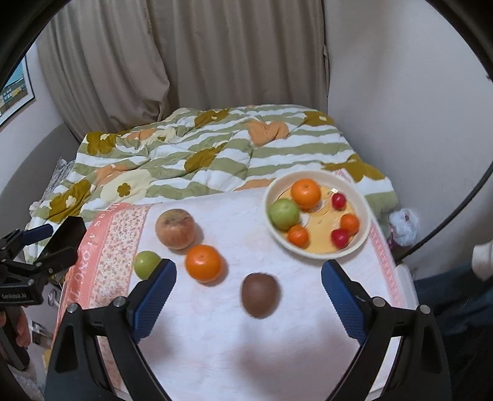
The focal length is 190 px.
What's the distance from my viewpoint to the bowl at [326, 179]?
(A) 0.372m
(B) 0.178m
(A)
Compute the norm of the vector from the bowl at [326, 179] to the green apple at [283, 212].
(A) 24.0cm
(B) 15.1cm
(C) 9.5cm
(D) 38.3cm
(B)
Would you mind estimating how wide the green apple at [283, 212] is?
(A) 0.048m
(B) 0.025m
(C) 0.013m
(A)
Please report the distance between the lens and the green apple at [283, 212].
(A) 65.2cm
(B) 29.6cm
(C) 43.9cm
(B)
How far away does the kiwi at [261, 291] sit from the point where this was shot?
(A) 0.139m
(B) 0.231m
(B)
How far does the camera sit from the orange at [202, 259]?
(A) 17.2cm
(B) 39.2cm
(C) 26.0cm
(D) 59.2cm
(C)
